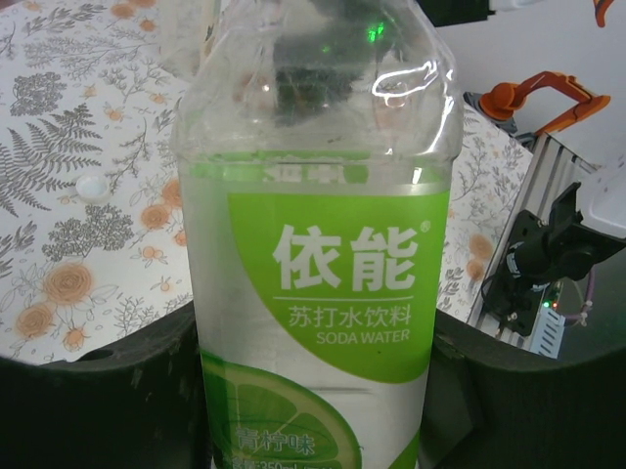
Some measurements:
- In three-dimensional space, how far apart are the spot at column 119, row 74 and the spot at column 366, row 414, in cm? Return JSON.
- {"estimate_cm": 53.7}
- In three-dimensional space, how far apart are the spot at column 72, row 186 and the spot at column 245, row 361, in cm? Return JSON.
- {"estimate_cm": 41.8}
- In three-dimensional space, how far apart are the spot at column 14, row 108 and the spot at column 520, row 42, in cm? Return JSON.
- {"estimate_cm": 73.3}
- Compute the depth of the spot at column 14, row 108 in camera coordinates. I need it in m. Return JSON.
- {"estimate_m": 0.425}
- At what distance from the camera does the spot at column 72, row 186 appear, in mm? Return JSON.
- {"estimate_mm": 408}
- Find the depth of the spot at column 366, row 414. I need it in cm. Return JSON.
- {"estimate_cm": 8.0}
